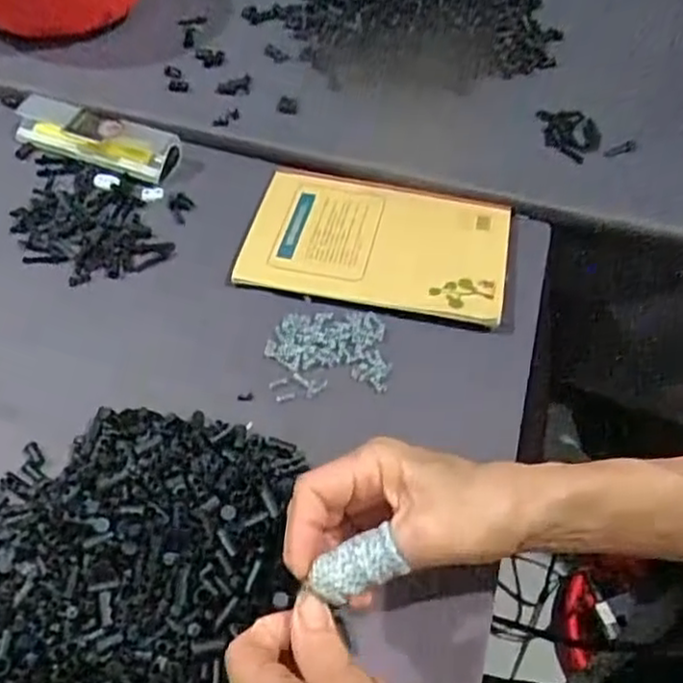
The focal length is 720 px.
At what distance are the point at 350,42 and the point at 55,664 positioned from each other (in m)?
0.67

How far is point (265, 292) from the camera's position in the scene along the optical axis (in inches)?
22.11

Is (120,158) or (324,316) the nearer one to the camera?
(324,316)

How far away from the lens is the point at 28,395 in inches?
20.42

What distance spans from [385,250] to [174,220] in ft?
0.61

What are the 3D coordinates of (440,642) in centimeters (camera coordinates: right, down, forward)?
(5.3, 16.2, 39.0)

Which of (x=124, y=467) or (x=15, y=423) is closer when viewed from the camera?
(x=124, y=467)

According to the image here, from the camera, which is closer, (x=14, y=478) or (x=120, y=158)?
(x=14, y=478)

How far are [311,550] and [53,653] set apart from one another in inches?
6.04

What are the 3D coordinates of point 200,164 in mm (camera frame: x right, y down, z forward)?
(-132, -166, 681)

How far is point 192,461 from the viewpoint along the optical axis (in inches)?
17.51

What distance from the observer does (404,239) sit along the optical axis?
59.4cm

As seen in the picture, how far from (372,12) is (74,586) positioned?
668 mm

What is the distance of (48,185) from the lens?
0.65 metres

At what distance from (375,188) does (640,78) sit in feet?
1.90

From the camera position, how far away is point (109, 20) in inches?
31.78

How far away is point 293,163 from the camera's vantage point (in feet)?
2.23

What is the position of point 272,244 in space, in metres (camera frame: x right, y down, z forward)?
(-0.056, -0.078, 0.587)

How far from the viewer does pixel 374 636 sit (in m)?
0.40

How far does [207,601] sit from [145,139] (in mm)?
430

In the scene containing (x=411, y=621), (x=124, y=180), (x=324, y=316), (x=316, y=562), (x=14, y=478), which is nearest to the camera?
(x=316, y=562)

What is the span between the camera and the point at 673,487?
0.37 meters

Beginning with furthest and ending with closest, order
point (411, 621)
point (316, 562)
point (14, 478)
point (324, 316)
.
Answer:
point (324, 316) > point (14, 478) > point (411, 621) > point (316, 562)
